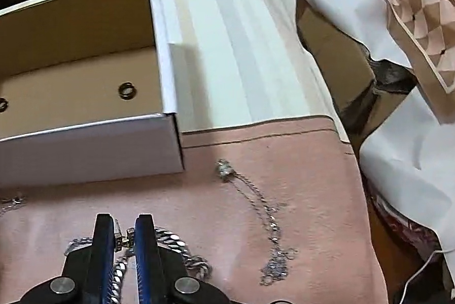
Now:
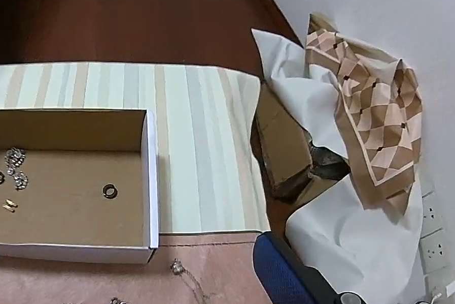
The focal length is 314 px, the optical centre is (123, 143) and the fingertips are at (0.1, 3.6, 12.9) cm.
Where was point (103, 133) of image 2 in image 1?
[110, 25]
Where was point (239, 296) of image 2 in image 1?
[319, 206]
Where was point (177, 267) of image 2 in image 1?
[224, 169]
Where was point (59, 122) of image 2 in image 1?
[53, 18]
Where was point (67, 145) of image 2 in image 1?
[73, 52]
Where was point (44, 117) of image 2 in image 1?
[37, 16]
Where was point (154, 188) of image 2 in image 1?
[169, 56]
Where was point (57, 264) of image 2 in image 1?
[69, 188]
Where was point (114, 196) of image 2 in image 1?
[133, 95]
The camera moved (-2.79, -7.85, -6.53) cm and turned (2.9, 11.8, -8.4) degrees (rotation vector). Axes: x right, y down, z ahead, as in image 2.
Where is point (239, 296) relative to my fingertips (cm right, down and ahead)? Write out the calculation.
Match in image 1: (319, 206)
Lens distortion: too large to triangulate
Depth by eye ≈ 25.2 cm
Right of the camera ≈ 10.8 cm
Down from the camera ≈ 14.2 cm
Offset = (right, down, depth) − fingertips = (10.8, 14.2, 25.2) − (0.1, 3.6, 12.9) = (10.7, 10.6, 12.3) cm
If I closed now, would that point be between the fingertips? no
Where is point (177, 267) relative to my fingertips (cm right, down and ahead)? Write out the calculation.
Match in image 1: (224, 169)
Lens distortion: too large to triangulate
Depth by eye ≈ 26.4 cm
Right of the camera ≈ 4.9 cm
Down from the camera ≈ 11.1 cm
Offset = (right, down, depth) − fingertips = (4.9, 11.1, 26.4) − (0.1, 3.6, 12.9) = (4.8, 7.5, 13.5) cm
If I closed now, would that point be between the fingertips? no
